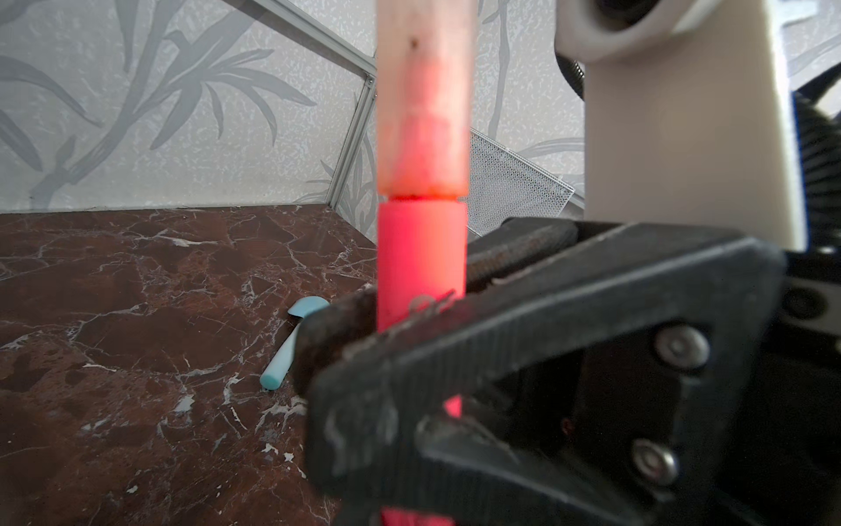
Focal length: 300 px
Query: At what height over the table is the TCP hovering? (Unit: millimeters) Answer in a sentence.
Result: The tips are 279 mm up.
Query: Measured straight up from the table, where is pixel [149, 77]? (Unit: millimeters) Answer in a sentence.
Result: Its height is 196 mm.
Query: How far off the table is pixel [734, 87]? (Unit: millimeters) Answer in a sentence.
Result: Its height is 391 mm.
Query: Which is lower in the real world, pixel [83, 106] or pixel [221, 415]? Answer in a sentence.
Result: It's pixel [221, 415].
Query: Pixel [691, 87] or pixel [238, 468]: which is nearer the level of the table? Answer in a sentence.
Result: Pixel [238, 468] is lower.
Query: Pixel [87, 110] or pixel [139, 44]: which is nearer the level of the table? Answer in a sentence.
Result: It's pixel [87, 110].
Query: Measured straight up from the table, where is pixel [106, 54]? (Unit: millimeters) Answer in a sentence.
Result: Its height is 210 mm.
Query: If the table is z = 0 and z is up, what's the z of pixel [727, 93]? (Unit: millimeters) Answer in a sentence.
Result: Its height is 390 mm.
